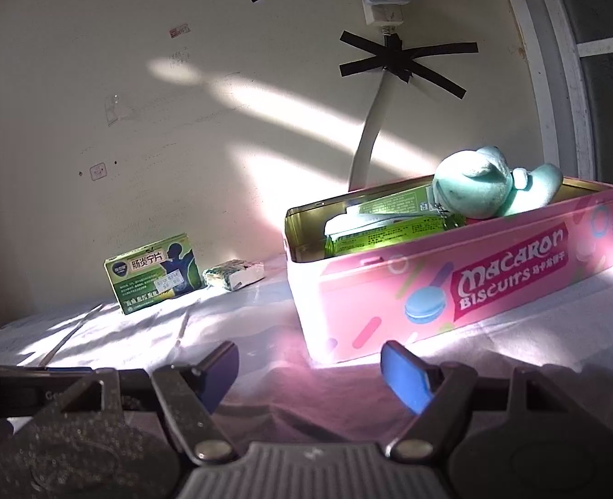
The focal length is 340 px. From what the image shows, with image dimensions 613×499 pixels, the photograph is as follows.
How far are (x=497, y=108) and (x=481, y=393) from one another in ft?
1.762

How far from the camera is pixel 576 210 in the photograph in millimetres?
196

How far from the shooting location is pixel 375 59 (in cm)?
43.5

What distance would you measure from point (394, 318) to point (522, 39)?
1.818 ft

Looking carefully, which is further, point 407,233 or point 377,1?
point 377,1

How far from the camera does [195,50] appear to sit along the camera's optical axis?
1.405ft

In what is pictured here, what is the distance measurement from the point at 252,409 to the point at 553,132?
584 mm

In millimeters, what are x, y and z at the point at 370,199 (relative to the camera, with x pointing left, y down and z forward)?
(-93, -74, 491)

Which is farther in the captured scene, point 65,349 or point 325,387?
point 65,349

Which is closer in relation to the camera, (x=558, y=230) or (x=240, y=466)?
(x=240, y=466)

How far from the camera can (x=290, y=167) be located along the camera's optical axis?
48.6cm

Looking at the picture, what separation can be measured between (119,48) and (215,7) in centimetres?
16.7

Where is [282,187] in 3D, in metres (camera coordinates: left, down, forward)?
(0.035, -0.092, 0.494)

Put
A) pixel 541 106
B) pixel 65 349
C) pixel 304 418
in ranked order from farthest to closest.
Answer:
pixel 541 106 > pixel 65 349 > pixel 304 418

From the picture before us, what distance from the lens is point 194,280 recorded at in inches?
17.94

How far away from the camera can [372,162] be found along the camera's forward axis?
0.485m

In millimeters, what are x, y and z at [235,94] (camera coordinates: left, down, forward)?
(103, -225, 452)

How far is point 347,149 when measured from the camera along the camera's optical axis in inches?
18.89

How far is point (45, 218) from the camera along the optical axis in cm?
49.3

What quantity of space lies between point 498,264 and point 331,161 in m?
0.328

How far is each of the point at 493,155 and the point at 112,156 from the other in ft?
1.713

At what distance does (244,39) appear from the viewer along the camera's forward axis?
0.427m

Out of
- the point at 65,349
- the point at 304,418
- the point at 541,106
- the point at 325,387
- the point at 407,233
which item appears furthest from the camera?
the point at 541,106
